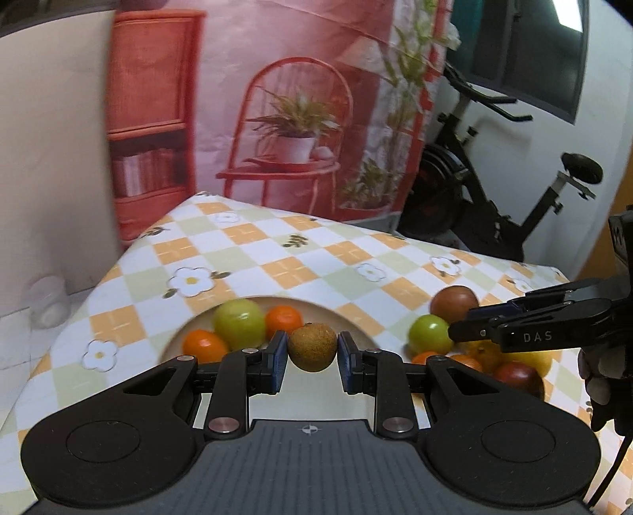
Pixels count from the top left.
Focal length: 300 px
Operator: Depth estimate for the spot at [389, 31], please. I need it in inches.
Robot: 30.2 in
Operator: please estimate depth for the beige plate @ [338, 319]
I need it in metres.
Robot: 0.287 m
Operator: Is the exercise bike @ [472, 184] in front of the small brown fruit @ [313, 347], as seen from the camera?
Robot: no
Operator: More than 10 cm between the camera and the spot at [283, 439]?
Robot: no
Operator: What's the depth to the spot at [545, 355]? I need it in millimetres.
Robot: 235 mm
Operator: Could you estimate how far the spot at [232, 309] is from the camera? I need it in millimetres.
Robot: 246 mm
